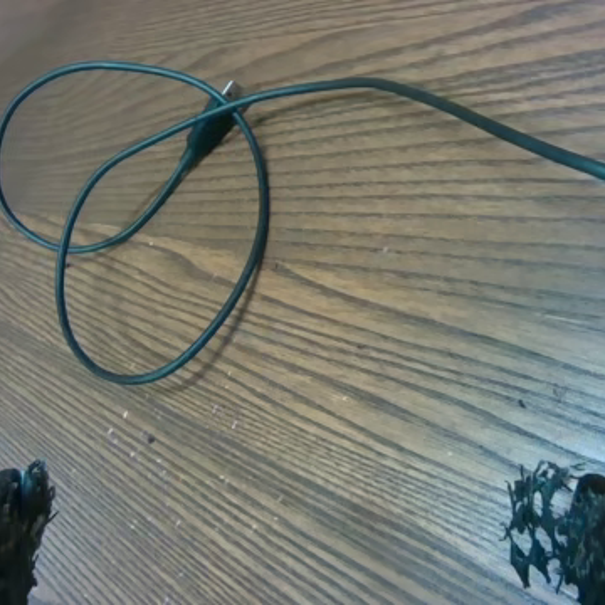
> Operator question: how far should I jog the arm left/right and up/down to center on the plug near x=212, y=128, in centimetres? A rough figure will do.
left: 5 / up: 4
> How far away along the pointing direction is the plug near x=212, y=128 from the gripper fingertips, in centimetres? A rough figure will do.
21
